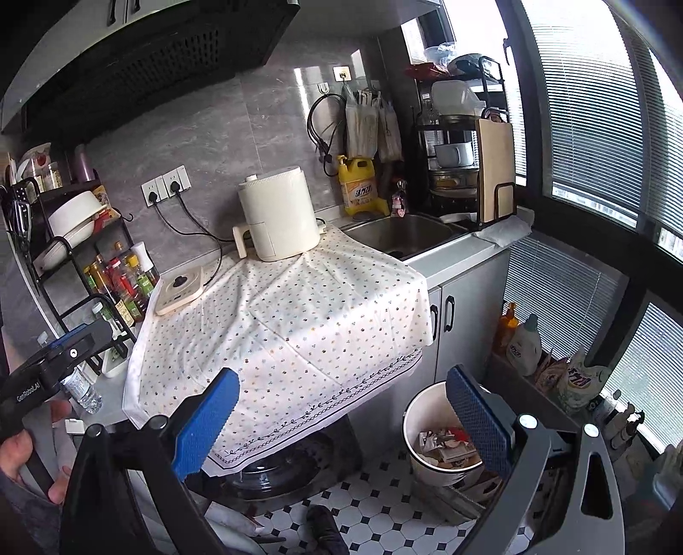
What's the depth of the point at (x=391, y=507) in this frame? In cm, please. The estimated depth of the point at (x=391, y=507) from the camera is 82.8 centimetres.
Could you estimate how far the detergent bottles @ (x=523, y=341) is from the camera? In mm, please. The distance from the camera to the detergent bottles @ (x=523, y=341) is 801 millimetres.
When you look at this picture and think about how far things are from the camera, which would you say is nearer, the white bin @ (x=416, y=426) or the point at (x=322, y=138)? Between the white bin @ (x=416, y=426) and the point at (x=322, y=138), the one more in the foreground is the white bin @ (x=416, y=426).
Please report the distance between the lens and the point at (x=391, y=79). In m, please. The depth of the point at (x=391, y=79) is 0.795 metres.
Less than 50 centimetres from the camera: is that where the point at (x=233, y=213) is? no
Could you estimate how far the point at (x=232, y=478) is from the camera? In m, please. In camera coordinates, the point at (x=232, y=478) has a depth of 0.662 metres.
